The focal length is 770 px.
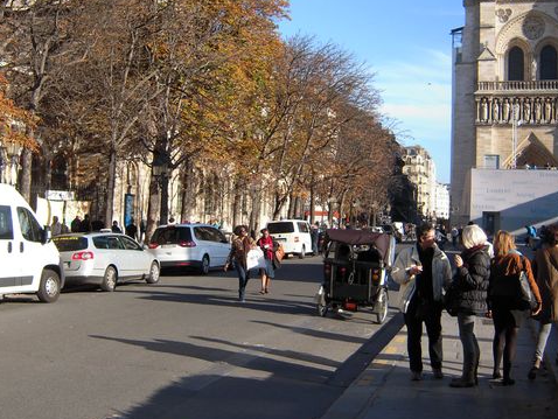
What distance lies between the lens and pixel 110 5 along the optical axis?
22.9 meters

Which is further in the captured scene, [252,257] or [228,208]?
[228,208]

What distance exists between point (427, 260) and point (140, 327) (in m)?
5.62

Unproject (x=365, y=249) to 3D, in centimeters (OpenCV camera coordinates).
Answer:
(163, 74, 1455)

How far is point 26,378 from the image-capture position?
8330 mm

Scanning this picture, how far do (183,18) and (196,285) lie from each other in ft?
35.0

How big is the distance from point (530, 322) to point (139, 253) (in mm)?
11181

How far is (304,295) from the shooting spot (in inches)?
748

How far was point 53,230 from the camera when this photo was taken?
26634mm

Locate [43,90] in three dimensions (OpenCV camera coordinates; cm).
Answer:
(-724, -366, 2314)

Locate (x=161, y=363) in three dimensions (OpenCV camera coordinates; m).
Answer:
(-1.46, 1.91, 9.48)

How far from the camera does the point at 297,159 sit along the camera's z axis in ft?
154

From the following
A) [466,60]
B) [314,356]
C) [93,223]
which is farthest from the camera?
[466,60]

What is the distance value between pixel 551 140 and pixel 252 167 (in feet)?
130

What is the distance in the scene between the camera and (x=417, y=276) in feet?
28.8

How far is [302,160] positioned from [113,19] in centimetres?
2401

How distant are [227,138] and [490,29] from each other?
44.7 meters

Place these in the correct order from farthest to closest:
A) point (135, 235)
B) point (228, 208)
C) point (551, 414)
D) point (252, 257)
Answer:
point (228, 208) → point (135, 235) → point (252, 257) → point (551, 414)

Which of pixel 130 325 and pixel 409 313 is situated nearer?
pixel 409 313

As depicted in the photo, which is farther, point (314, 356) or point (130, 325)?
point (130, 325)

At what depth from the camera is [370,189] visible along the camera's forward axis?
2733 inches

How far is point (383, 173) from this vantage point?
64769mm

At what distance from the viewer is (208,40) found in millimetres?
28881
